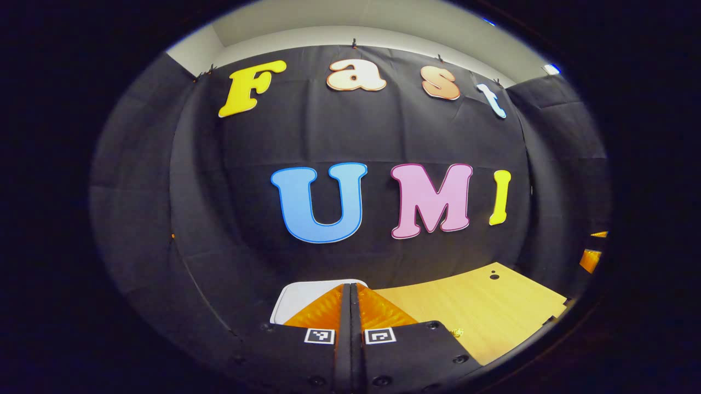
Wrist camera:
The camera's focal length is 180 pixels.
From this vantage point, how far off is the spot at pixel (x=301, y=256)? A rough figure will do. around 66 cm
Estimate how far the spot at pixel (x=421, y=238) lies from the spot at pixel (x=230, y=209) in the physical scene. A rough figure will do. around 79 cm
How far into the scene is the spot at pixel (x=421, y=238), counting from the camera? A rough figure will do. around 65 cm
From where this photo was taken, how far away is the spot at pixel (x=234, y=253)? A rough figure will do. around 62 cm
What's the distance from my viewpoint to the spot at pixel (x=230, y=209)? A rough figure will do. around 59 cm
